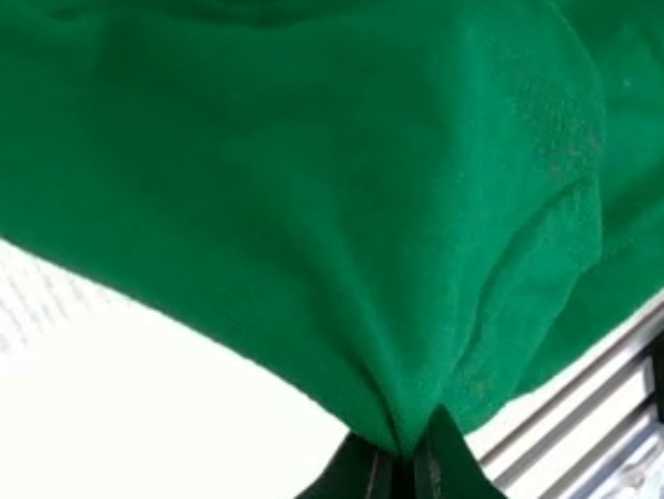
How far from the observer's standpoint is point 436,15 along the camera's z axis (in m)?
0.160

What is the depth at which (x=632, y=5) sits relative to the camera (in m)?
0.211

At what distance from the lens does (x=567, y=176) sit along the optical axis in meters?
0.169

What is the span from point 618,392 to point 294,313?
329 mm

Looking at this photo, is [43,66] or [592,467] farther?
[592,467]

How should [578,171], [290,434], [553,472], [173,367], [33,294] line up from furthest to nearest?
1. [553,472]
2. [290,434]
3. [173,367]
4. [33,294]
5. [578,171]

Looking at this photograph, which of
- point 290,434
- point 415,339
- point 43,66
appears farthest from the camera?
point 290,434

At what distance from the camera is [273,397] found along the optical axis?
0.954ft

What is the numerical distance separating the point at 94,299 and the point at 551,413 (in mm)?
224

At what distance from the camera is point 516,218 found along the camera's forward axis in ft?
0.524

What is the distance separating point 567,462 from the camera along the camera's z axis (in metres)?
0.410

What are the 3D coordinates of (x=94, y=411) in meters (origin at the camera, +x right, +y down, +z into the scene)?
(-0.064, 0.044, 0.252)

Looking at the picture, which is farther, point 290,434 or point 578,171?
point 290,434

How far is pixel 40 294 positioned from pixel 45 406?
0.100ft

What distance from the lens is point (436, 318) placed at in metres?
0.136

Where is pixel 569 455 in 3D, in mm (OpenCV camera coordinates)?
(110, 95, 409)

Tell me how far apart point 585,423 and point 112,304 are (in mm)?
249

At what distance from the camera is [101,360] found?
0.250m

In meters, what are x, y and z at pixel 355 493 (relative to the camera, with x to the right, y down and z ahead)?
(0.003, 0.027, 0.101)

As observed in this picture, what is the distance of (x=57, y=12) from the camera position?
0.698 ft

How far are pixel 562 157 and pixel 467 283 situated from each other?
0.124 feet
